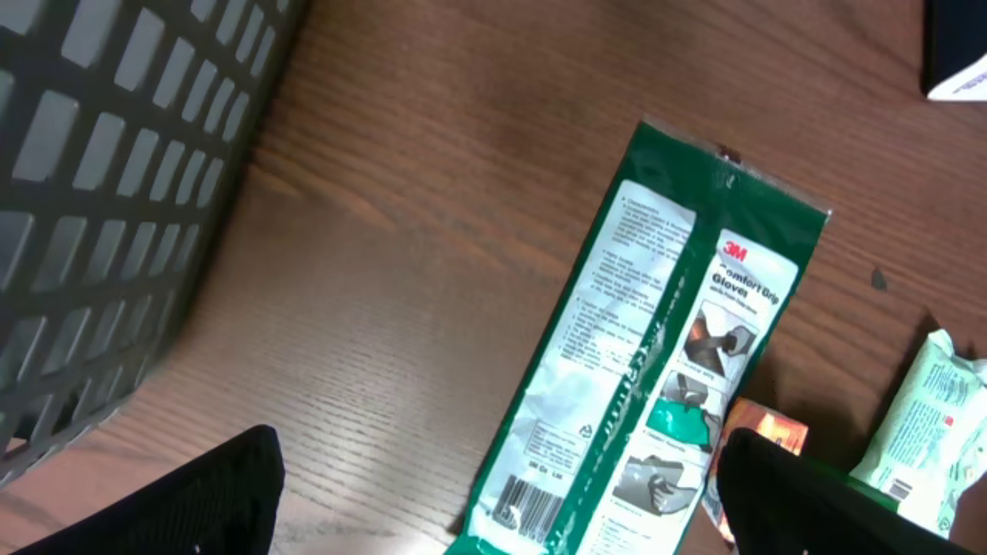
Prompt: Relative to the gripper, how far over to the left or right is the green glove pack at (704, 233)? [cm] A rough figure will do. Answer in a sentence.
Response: The left/right gap between the gripper fingers and the green glove pack at (704, 233) measures 13 cm to the right.

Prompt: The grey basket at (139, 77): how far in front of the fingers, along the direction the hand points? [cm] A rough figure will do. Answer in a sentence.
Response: Counting only the direction the gripper points, the grey basket at (139, 77) is ahead of the jaw tips by 11 cm.

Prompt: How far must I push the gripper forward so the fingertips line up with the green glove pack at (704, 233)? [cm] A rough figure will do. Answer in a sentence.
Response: Projected onto the approach axis, the distance from the fingertips to the green glove pack at (704, 233) comes to 22 cm.

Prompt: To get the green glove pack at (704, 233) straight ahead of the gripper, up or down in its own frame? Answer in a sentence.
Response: In the gripper's own frame, the vertical direction toward the green glove pack at (704, 233) is down.

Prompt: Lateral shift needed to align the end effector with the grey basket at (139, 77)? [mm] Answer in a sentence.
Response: The lateral move that lines the hand up with the grey basket at (139, 77) is 121 mm to the left.

